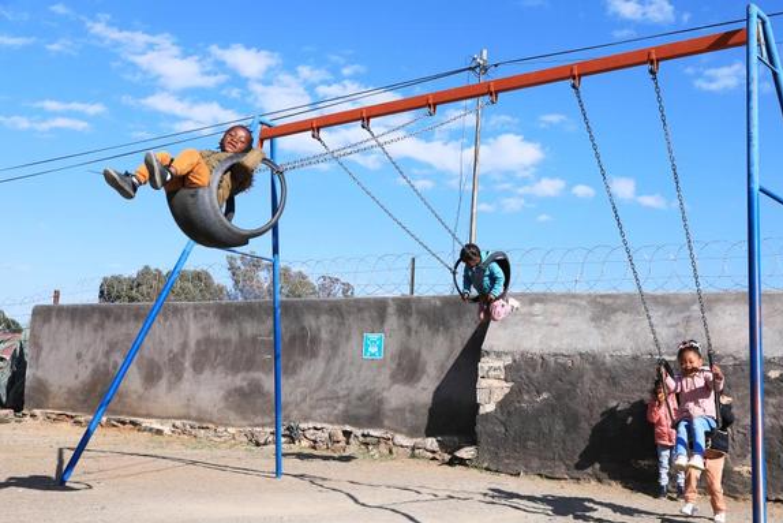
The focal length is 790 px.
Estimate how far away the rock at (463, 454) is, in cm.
910.9
